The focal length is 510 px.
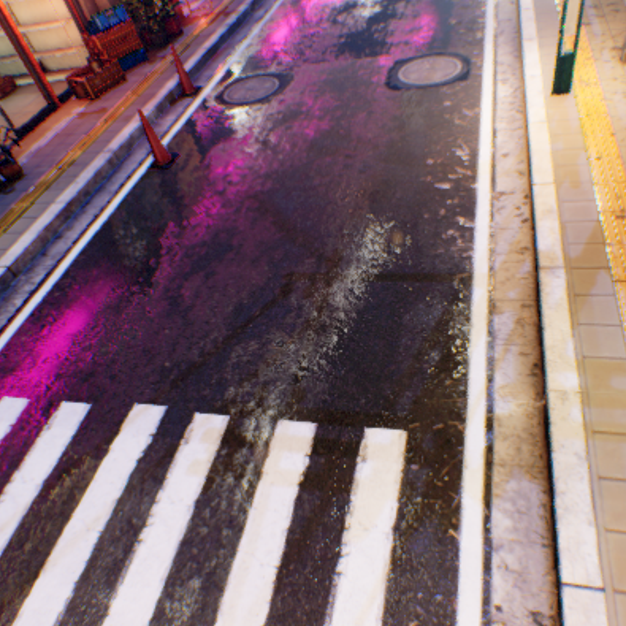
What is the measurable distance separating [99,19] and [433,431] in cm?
1027

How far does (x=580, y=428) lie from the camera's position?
3.46 meters

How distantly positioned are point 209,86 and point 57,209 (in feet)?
14.3

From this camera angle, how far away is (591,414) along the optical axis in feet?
11.5

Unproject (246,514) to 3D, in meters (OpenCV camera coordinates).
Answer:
(-0.49, 1.53, 3.80)

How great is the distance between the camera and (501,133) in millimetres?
6756

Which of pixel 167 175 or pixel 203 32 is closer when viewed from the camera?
pixel 167 175

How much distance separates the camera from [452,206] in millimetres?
5896

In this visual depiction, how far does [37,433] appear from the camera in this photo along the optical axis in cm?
483

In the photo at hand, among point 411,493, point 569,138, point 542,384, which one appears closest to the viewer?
point 411,493

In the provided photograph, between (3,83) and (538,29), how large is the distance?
35.2 ft

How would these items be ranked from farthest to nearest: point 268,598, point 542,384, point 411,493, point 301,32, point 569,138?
point 301,32
point 569,138
point 542,384
point 411,493
point 268,598

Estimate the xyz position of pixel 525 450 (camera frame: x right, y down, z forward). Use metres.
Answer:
(1.58, 1.03, 3.64)

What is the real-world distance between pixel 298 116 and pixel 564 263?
5.36m

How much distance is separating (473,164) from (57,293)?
212 inches

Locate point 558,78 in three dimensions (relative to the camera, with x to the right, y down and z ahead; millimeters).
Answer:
(3225, -3053, 6580)

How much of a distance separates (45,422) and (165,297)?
177cm

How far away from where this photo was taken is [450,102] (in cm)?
770

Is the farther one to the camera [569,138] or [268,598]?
[569,138]

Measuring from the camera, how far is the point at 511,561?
124 inches

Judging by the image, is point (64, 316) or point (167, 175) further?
point (167, 175)

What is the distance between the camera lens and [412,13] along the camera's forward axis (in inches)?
424

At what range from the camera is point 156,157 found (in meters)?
8.05
